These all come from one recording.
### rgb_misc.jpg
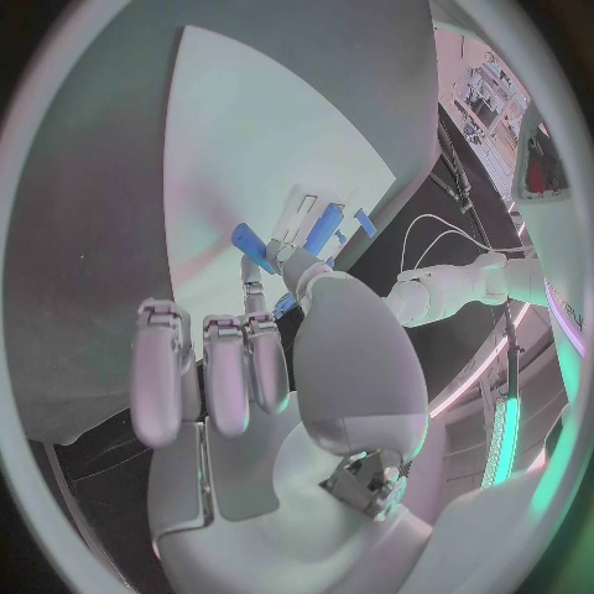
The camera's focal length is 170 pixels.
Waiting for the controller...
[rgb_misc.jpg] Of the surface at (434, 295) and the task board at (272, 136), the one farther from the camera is the surface at (434, 295).
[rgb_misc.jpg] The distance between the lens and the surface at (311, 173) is 14 cm.
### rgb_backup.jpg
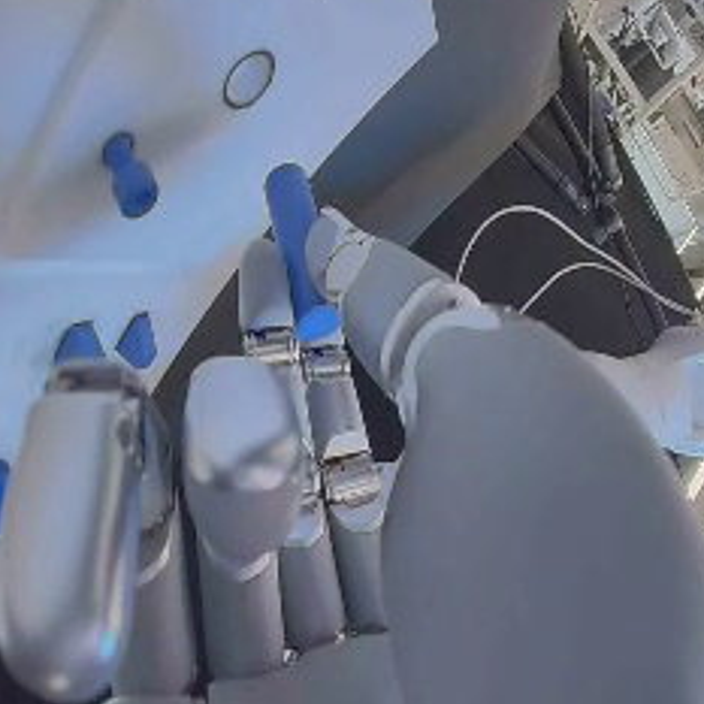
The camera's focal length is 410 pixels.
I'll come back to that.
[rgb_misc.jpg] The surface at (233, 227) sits 13 cm from the camera.
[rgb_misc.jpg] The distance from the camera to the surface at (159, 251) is 10 cm.
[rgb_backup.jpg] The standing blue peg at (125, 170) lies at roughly 11 cm from the camera.
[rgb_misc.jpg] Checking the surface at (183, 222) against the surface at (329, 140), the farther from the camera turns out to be the surface at (329, 140).
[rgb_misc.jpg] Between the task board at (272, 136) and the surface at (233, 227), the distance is 7 cm.
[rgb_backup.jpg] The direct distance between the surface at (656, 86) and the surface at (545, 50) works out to 331 cm.
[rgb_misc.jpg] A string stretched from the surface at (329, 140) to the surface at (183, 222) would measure 13 cm.
